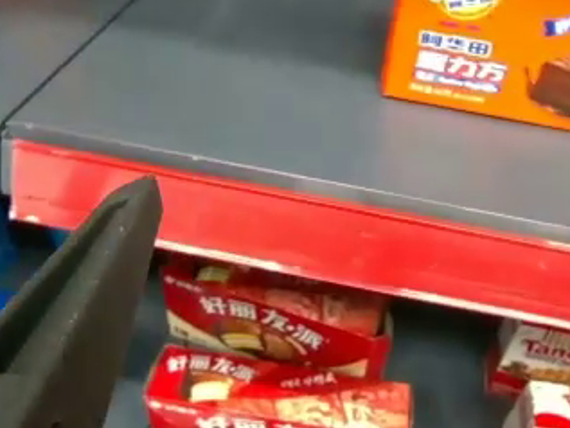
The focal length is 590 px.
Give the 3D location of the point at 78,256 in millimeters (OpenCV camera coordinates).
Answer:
(-33, 7, 100)

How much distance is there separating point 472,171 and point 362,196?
0.060 metres

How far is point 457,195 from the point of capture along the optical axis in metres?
0.272

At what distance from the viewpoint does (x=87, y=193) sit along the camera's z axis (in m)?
0.296

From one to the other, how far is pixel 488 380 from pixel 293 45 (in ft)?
1.508

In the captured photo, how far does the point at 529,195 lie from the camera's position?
0.900 feet

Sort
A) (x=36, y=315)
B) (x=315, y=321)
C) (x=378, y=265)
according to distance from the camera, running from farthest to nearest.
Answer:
(x=315, y=321) > (x=378, y=265) > (x=36, y=315)

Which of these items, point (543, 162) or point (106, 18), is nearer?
point (543, 162)

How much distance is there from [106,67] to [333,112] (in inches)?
5.12

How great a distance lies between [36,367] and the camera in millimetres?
80

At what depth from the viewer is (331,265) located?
0.281 m

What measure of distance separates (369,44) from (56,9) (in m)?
0.200

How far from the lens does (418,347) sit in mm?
676

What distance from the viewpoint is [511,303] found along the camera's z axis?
266mm

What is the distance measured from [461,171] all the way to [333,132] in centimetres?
6.8

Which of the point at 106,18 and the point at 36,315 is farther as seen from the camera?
the point at 106,18

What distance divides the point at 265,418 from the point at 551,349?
0.302m

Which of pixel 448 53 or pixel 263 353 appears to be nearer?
pixel 448 53

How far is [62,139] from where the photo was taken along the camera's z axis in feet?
0.972

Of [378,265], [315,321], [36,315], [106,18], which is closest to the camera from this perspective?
[36,315]

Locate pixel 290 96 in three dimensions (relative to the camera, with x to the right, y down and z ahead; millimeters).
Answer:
(4, -65, 327)

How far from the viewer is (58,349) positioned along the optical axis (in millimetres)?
83

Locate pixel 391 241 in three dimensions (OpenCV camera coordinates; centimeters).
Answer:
(5.0, 1.3, 27.0)
